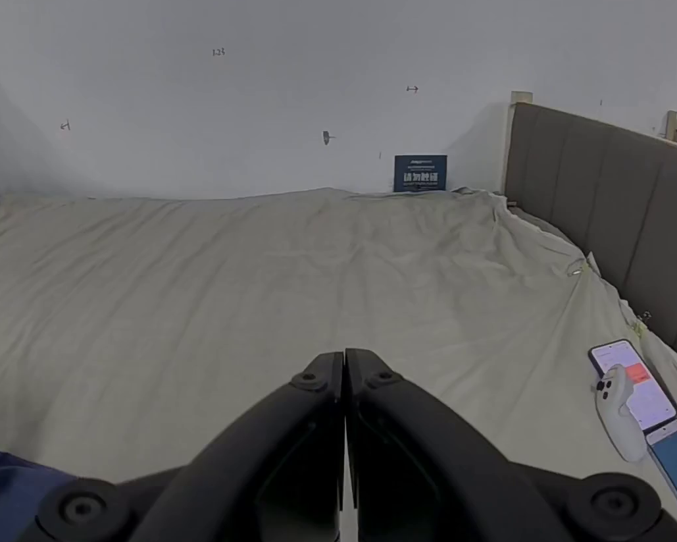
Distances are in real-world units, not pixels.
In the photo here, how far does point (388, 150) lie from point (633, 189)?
0.780 m

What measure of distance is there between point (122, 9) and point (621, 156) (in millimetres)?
1454

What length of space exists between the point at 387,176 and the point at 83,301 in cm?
95.2

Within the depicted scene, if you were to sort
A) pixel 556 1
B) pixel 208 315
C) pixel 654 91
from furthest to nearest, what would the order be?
1. pixel 654 91
2. pixel 556 1
3. pixel 208 315

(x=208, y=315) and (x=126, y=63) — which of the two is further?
(x=126, y=63)

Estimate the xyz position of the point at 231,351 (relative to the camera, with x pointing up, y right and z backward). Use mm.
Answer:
(-126, -160, -553)

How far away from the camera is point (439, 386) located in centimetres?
48.2

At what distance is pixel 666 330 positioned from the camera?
0.438 metres

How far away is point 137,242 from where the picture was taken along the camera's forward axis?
85.1 centimetres

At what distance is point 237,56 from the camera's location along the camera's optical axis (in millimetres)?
991

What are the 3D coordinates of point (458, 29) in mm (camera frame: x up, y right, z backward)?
(732, 377, -947)

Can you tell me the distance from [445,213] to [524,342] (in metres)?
0.531

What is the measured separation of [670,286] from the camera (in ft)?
1.426

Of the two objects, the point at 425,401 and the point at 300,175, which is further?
the point at 300,175

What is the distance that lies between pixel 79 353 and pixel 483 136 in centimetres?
123.7

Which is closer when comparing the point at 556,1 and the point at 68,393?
the point at 68,393

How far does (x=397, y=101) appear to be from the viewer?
1.070 metres

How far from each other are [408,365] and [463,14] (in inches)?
40.99

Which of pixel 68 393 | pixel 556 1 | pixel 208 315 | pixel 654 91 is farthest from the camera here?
pixel 654 91

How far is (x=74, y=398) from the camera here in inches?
17.16

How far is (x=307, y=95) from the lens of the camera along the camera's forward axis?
1.061 m

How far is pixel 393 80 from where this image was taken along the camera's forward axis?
1.036 metres

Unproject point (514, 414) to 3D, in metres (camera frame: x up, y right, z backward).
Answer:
(-0.191, 0.217, -0.426)
